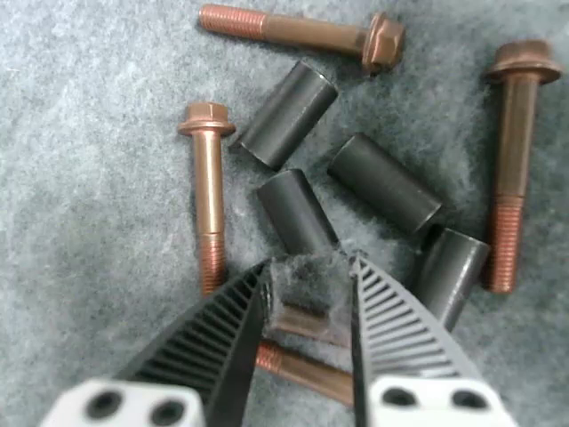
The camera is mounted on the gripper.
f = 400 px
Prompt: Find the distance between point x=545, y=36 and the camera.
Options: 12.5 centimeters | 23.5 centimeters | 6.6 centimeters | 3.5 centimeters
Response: 12.5 centimeters

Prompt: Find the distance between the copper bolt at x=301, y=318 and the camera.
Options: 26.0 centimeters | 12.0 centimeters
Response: 12.0 centimeters

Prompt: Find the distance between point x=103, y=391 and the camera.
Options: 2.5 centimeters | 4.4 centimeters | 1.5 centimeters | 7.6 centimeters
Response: 7.6 centimeters

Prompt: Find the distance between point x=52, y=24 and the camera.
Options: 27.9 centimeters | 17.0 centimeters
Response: 17.0 centimeters

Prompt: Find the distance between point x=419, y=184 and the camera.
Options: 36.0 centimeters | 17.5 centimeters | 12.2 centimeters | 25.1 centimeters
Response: 12.2 centimeters

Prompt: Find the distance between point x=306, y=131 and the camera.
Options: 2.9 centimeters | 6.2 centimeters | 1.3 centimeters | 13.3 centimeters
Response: 13.3 centimeters

